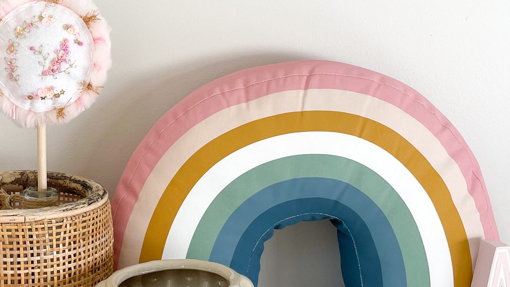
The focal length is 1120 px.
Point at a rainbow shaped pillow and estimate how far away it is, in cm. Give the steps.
Pixel: (315, 176)
Edges: (138, 148), (496, 235)
Apparent span = sqrt((496 - 138)^2 + (235 - 148)^2) = 368 px
Actual span: about 37.3 cm
Depth = focal length * actual span / apparent span = 1120 * 37.3 / 368 = 113.5 cm
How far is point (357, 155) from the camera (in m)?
1.136
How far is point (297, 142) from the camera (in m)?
1.134
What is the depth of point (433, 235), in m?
1.141
